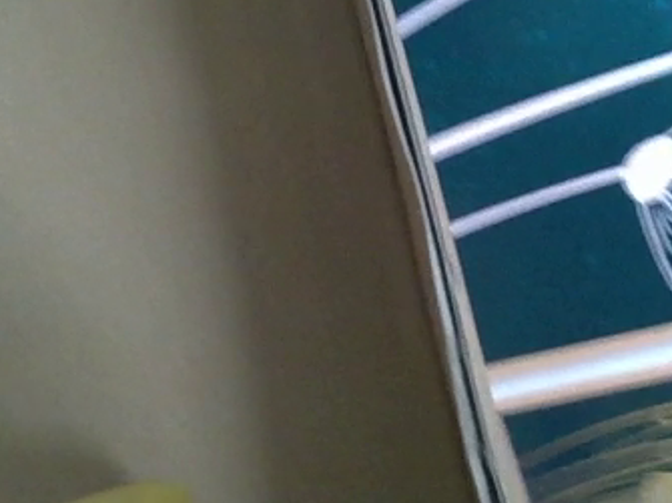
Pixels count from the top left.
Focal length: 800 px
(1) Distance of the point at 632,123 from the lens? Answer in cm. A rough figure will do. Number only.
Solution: 45
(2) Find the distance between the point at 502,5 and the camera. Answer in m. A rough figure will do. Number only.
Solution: 0.42
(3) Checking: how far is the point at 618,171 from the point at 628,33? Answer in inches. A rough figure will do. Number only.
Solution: 3
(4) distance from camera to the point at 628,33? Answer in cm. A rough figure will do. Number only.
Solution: 42
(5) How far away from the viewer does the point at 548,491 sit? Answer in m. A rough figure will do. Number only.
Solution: 0.59
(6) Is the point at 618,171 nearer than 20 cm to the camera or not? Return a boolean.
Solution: false
